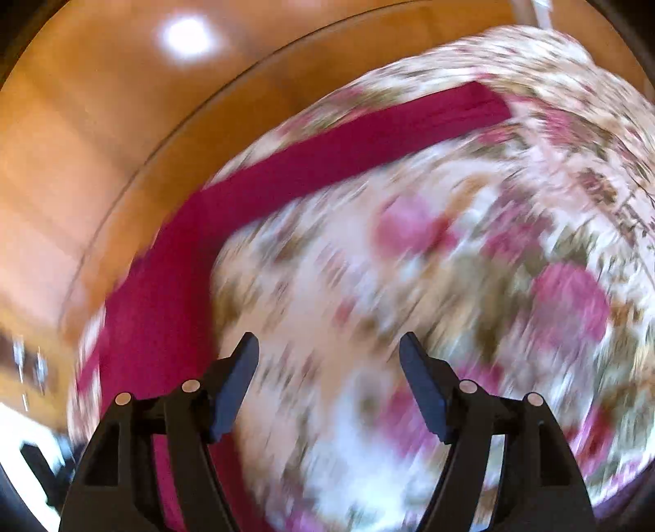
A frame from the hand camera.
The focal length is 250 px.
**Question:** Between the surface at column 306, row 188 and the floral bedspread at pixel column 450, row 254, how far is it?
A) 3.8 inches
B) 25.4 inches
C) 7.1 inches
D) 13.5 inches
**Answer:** C)

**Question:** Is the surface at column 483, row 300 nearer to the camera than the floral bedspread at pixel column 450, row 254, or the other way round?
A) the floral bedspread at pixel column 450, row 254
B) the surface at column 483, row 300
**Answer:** B)

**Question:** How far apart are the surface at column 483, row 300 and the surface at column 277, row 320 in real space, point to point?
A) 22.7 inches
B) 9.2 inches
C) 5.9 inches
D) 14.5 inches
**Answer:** C)

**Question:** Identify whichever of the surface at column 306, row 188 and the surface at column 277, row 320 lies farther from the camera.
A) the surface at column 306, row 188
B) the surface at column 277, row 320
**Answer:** A)

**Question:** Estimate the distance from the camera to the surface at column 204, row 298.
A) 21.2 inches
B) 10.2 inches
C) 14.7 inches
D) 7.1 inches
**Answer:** B)

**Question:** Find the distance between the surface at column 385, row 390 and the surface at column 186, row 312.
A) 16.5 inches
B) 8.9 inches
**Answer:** B)

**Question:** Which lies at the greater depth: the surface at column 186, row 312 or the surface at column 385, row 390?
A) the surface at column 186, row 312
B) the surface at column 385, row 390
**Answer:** A)

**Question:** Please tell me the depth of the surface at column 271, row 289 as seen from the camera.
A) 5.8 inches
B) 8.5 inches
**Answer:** B)

